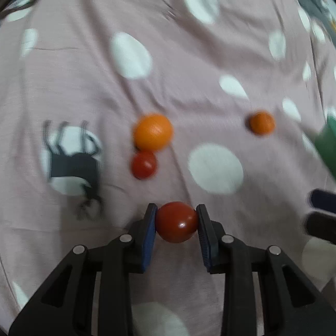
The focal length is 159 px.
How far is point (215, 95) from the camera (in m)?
0.21
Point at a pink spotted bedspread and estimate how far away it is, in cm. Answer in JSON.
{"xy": [204, 77], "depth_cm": 22.4}
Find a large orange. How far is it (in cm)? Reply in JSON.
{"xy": [153, 131], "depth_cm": 15.0}
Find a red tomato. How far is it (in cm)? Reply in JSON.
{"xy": [177, 221], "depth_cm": 9.6}
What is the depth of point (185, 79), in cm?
20.2
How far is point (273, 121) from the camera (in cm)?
20.6
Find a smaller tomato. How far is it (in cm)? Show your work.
Pixel: (144, 164)
Endpoints: (144, 152), (144, 179)
Size in the image = 179 − 152 = 27 px
Actual size ≈ 2.6 cm
Depth = focal length × actual size ÷ size in the image = 159 × 2.6 ÷ 27 = 15.3 cm
